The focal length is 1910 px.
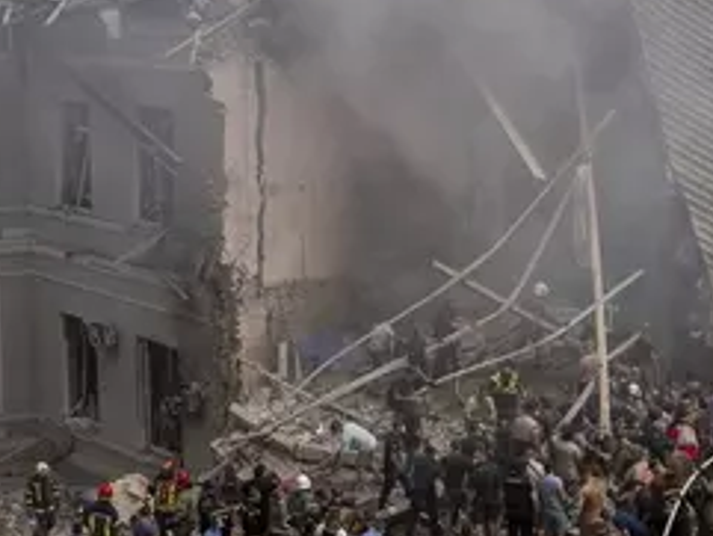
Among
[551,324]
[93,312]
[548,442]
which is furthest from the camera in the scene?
[93,312]

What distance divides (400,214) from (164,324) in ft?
11.6

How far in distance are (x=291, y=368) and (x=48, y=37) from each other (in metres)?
6.32

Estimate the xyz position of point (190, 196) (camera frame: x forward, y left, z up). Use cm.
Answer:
(2540, 214, 92)

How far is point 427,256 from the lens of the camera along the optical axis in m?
26.3

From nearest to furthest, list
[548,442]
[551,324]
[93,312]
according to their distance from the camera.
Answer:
[548,442], [551,324], [93,312]

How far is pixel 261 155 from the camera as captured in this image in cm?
2511

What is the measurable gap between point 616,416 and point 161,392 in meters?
8.42

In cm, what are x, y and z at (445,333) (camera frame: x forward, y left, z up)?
(2350, -109, -80)

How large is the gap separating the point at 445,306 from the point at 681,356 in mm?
3228

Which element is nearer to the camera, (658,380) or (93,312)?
(658,380)

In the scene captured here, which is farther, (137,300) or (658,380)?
(137,300)

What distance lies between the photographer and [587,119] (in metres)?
25.0

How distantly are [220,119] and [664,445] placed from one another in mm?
8656

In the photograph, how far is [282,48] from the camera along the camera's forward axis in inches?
994

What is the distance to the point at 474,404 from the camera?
860 inches

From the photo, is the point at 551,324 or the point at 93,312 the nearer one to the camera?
the point at 551,324

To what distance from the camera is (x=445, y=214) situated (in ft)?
86.2

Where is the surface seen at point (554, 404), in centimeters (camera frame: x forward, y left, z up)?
(2161, -224, -154)

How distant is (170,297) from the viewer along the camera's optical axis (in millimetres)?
25934

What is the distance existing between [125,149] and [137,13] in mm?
2017

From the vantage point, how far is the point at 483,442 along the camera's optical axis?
1875 cm

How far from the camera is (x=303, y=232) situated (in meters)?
25.8
